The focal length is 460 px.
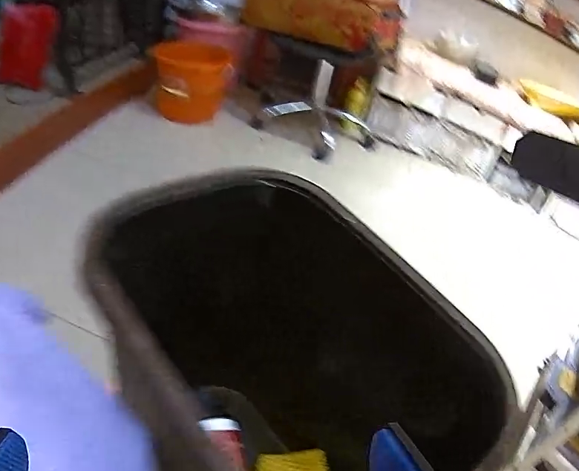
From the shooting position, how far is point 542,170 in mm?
126

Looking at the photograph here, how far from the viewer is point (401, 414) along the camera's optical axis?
334 millimetres

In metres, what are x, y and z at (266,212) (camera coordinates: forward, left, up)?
(0.386, 0.019, 0.020)

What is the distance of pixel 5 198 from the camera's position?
112.6 cm

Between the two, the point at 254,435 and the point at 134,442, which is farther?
the point at 254,435

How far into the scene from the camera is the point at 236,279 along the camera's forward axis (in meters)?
0.418

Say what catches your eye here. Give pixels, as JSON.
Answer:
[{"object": "red cup", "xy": [226, 439]}]

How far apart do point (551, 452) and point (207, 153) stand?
130.4 centimetres

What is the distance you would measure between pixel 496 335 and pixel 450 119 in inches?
36.25

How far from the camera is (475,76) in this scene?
5.679 feet

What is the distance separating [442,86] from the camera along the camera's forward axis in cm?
167.4

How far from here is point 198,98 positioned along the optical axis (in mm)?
1580

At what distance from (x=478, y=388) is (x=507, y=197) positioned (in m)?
1.812

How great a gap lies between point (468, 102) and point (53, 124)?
151.2 centimetres

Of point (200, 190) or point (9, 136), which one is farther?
point (9, 136)

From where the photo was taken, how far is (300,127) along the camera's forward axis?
5.947 ft

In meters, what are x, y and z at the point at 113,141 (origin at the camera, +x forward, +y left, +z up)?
(1.454, 0.581, 0.335)

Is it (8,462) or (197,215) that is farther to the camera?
(197,215)
